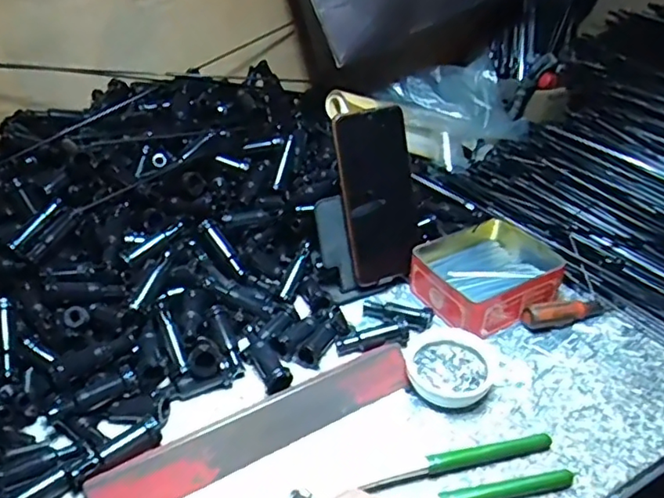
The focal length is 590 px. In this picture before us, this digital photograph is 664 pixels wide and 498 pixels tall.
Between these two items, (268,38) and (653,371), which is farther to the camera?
(268,38)

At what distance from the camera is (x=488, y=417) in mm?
474

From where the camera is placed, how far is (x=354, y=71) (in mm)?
723

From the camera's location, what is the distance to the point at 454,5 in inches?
31.53

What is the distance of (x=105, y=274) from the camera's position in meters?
0.531

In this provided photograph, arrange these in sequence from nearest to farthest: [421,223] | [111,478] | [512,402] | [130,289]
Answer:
[111,478] → [512,402] → [130,289] → [421,223]

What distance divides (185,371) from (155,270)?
4.26 inches

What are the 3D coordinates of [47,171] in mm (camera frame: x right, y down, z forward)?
(-307, -83, 636)

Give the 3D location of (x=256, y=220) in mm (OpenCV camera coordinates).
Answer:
(-79, -30, 613)

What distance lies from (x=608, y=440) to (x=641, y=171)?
31.6 centimetres

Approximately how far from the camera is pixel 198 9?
0.706 meters

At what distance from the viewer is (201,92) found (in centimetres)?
65.6

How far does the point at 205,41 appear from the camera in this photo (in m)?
0.742

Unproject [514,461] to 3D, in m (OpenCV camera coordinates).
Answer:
(0.136, 0.159, 0.438)

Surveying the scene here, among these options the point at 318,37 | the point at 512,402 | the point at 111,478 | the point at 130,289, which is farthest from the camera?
the point at 318,37

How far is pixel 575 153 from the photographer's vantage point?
0.661 metres

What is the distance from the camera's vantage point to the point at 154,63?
0.740m

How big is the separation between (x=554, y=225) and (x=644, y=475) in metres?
0.274

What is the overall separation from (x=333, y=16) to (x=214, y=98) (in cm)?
16.5

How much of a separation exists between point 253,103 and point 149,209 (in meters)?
0.172

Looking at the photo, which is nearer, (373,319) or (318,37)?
(373,319)

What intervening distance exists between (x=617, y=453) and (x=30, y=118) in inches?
25.39

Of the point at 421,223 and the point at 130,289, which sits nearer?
the point at 130,289
